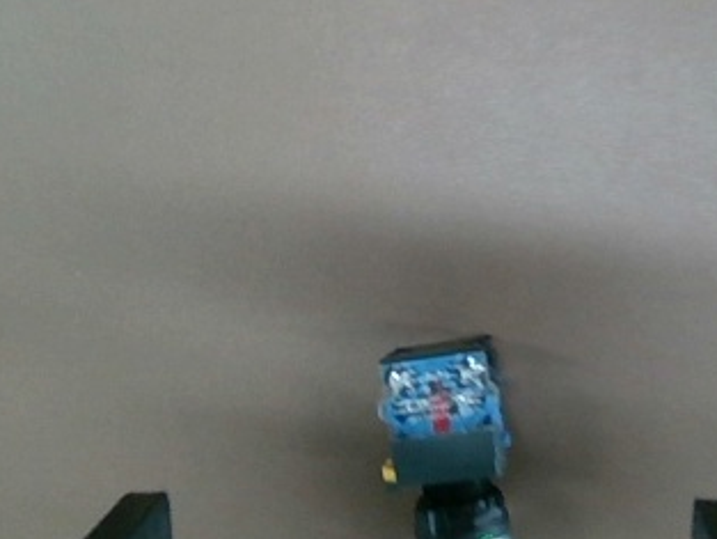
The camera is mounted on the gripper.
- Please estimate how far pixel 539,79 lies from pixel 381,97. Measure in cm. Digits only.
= 5.2
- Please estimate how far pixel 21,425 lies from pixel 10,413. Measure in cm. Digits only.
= 0.6
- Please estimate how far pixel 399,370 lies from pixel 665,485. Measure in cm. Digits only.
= 9.8
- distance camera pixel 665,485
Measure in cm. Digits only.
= 28.5
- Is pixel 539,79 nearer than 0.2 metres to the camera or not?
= no
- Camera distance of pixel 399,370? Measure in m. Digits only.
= 0.271
